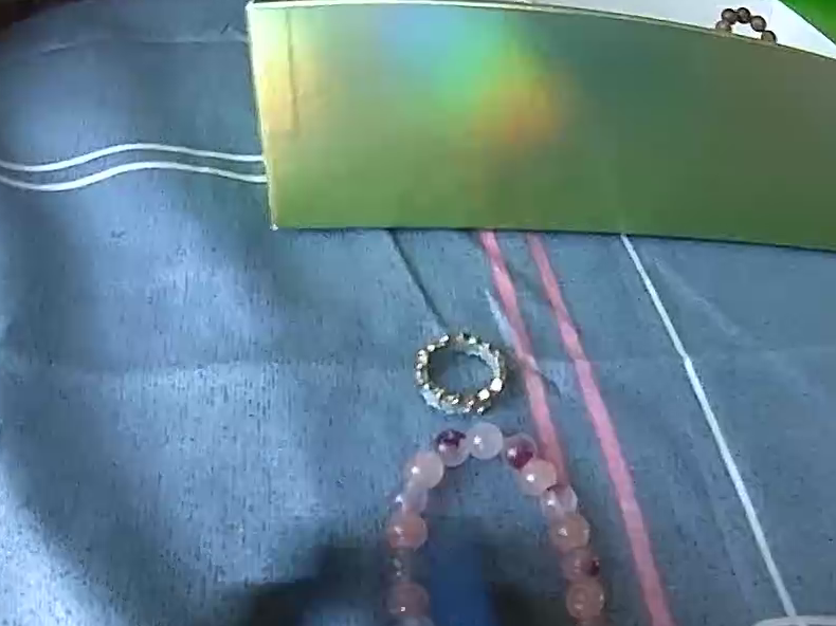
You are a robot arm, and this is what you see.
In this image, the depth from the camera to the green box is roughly 156 mm.
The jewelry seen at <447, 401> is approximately 22 mm in width.
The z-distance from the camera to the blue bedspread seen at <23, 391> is 151 mm.
